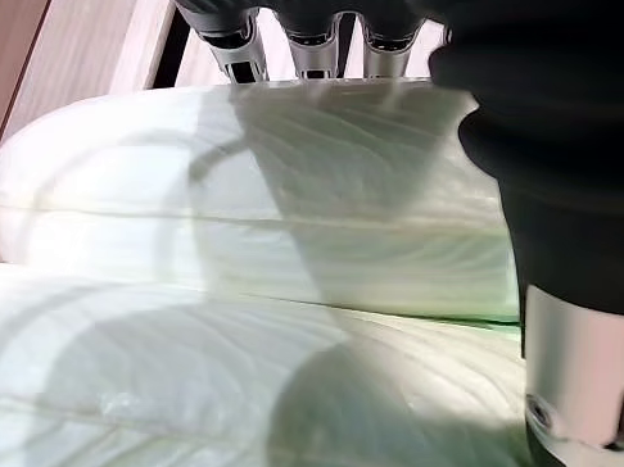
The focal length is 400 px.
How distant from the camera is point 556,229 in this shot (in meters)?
0.062

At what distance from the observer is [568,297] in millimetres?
69

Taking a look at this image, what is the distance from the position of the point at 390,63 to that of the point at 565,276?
0.096 metres

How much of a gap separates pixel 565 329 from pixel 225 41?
116 millimetres

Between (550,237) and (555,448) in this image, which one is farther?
(555,448)

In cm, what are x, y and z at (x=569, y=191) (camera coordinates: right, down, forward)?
(3.6, -0.6, 5.4)

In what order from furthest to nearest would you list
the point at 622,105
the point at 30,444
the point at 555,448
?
the point at 30,444 → the point at 555,448 → the point at 622,105

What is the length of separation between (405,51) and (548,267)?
0.089 meters

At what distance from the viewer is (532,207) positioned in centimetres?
6.4

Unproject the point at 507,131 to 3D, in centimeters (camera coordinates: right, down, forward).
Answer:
(3.0, -1.6, 6.0)

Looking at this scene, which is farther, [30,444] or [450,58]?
[30,444]

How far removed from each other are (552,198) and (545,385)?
0.053m

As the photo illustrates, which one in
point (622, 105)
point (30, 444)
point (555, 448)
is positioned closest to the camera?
point (622, 105)

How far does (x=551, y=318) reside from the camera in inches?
2.98

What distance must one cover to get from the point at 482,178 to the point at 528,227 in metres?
0.036

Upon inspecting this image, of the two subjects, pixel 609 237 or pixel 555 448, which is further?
pixel 555 448

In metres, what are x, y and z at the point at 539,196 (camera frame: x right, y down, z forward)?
(0.036, -0.006, 0.060)

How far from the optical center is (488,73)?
5.6 centimetres

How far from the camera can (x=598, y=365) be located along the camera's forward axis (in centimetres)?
7.3

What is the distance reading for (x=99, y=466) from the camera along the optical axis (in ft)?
0.410

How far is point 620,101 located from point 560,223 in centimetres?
2.1

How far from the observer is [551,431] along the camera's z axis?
0.093 meters

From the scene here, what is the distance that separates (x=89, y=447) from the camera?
128mm
